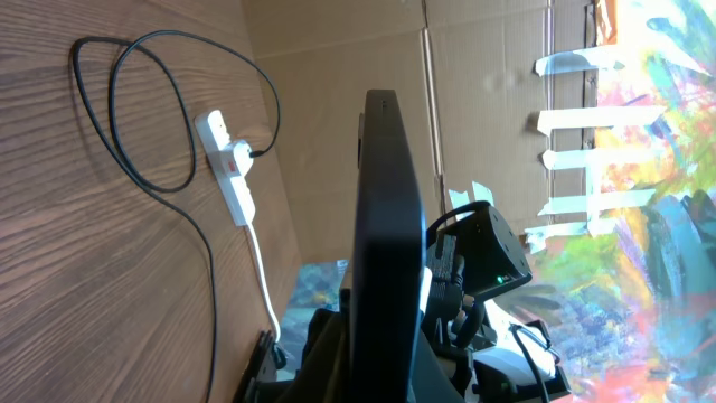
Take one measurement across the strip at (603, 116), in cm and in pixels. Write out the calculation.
Real span ≈ 34.3 cm
Edge pixels: (537, 124), (664, 110)
Span in pixels = sqrt((664 - 537)^2 + (124 - 110)^2) = 128 px
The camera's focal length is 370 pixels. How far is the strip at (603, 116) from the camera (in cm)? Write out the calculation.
Depth = focal length * real span / span in pixels = 370 * 34.3 / 128 = 99.1 cm
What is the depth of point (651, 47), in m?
0.912
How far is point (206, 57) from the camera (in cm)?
64.3
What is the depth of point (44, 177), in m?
0.297
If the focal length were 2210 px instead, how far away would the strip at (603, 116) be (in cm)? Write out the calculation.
Depth = focal length * real span / span in pixels = 2210 * 34.3 / 128 = 592.2 cm
